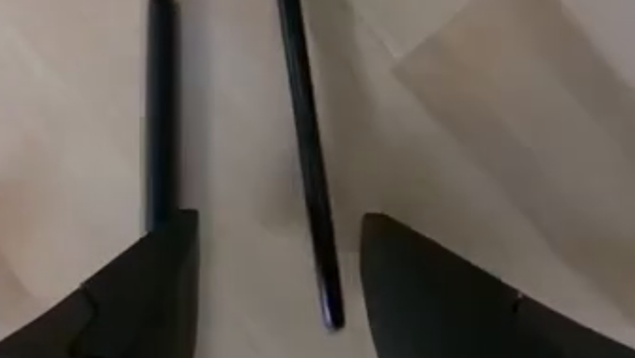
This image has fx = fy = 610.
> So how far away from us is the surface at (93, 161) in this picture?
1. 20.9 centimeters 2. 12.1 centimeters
2
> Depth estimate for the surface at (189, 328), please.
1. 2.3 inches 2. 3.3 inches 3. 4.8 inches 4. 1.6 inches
2
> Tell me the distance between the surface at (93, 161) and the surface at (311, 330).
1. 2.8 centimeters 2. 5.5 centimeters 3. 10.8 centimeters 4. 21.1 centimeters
2
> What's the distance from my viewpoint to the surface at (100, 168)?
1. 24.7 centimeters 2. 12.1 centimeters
2
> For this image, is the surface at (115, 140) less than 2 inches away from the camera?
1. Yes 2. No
2
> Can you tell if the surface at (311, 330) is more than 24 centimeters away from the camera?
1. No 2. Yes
1
